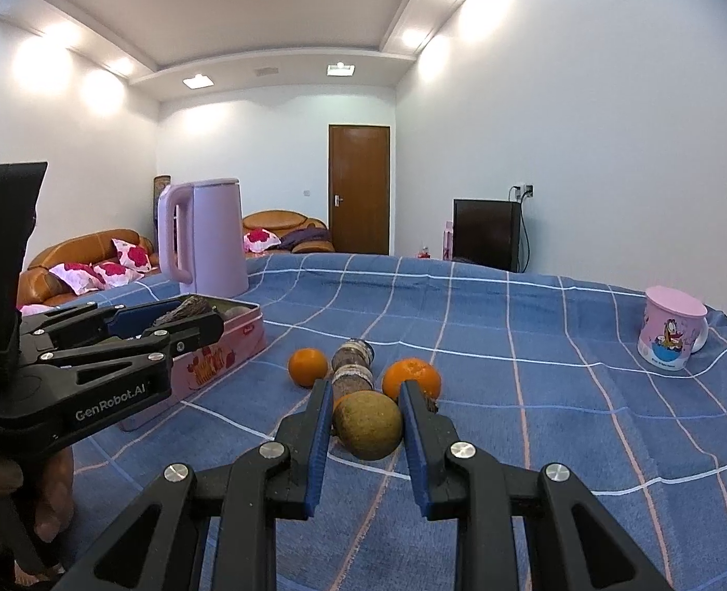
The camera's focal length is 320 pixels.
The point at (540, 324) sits 0.4 metres from the camera.
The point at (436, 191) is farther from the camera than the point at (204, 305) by 2.7 metres.
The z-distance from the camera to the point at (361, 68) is 3.4 metres.
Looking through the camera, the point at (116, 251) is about 2.5 metres away.
